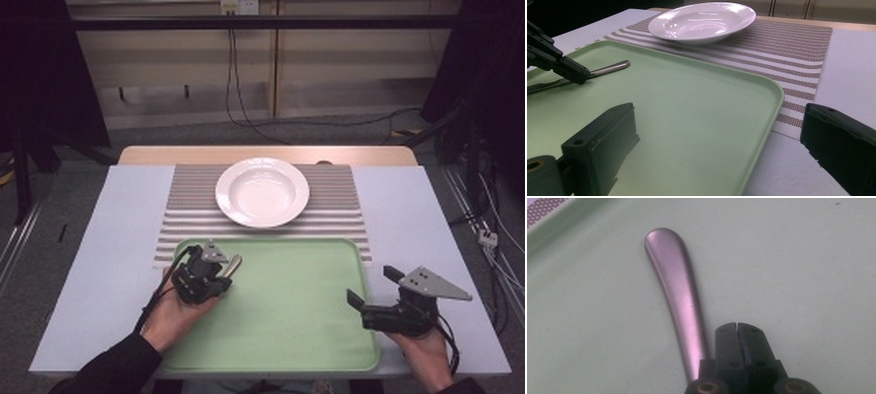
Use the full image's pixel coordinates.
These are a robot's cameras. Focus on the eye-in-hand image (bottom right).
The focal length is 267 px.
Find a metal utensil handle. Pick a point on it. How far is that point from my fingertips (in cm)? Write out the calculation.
Where the fingertips would meet: at (733, 346), depth: about 11.4 cm
Metal utensil handle: at (676, 295), depth: about 12.2 cm
Forward = object depth - fingertip depth = 12.2 - 11.4 = 0.8 cm
Right of the fingertips: about -2.5 cm
Down from the fingertips: about -2.3 cm
Total distance = sqrt(forward^2 + right^2 + down^2) = sqrt(0.8^2 + (-2.5)^2 + (-2.3)^2) = 3.5 cm
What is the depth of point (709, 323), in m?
0.119
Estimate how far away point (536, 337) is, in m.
0.116
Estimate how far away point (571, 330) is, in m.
0.117
